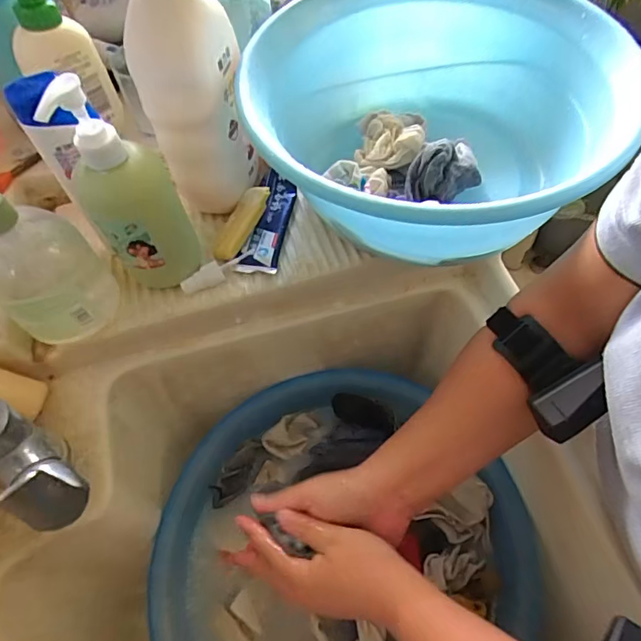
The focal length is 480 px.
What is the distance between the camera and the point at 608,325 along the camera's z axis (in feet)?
1.019

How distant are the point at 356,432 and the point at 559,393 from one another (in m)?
0.274

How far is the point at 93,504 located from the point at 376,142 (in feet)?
1.397

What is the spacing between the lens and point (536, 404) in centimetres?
32.2

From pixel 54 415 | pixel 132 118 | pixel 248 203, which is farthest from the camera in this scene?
pixel 132 118

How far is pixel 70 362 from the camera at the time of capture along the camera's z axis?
1.509 feet

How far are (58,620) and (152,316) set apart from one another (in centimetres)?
26.8

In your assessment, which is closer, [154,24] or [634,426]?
[634,426]

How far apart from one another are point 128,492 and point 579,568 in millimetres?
404

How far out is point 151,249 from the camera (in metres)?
0.421

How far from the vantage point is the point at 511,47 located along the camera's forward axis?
1.689 ft

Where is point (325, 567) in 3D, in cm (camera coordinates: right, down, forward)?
(0.4, 17.5, 34.0)

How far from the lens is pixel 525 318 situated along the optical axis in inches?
13.89

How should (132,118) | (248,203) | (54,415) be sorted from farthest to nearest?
(132,118), (248,203), (54,415)

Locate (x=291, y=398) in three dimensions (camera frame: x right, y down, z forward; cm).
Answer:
(-3.2, 9.2, 56.8)

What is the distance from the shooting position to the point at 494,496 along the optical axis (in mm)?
481

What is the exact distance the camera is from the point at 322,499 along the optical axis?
367 mm

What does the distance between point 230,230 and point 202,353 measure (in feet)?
0.412

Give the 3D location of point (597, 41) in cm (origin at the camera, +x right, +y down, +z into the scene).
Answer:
(26.1, -26.3, 44.1)

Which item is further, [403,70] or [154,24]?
[403,70]

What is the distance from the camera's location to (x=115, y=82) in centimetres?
53.8

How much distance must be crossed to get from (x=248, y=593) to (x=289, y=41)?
1.786ft

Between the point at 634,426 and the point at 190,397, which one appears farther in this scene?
the point at 190,397
